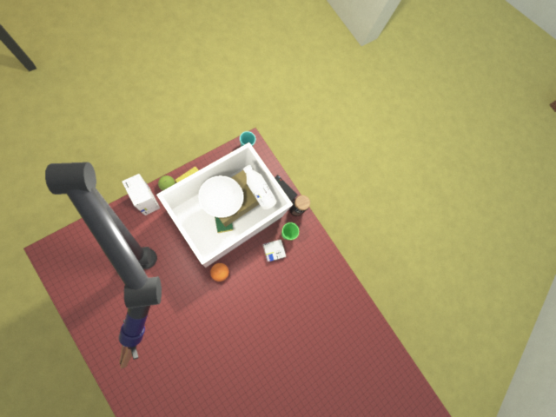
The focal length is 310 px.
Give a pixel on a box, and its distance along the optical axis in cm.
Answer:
(141, 195), 115.0 cm

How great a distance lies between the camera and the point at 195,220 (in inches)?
52.21

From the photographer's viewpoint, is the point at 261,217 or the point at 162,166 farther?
the point at 162,166

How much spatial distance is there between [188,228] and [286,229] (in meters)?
0.423

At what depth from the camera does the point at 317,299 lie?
1.338 meters

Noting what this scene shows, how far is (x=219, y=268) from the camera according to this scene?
48.55 inches

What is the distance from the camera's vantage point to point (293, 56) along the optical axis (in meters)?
2.528

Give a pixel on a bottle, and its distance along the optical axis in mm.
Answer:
(260, 188), 1169 mm

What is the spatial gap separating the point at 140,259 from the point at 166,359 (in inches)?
16.03

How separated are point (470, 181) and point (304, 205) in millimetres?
1938

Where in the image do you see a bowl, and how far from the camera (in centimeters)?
(221, 196), 122.9 centimeters

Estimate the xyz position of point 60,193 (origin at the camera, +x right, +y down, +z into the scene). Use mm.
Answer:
(-455, -32, 644)

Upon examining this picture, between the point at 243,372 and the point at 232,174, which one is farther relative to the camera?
the point at 232,174

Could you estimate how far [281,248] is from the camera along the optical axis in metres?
1.334

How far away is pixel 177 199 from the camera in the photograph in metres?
1.250

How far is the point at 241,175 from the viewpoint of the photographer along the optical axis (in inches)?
49.77

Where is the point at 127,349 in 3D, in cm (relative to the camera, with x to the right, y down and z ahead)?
(-39.9, 37.4, 81.6)

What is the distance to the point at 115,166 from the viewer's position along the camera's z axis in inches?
81.63

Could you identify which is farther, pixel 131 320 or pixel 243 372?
pixel 243 372

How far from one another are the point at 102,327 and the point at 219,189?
0.686 meters
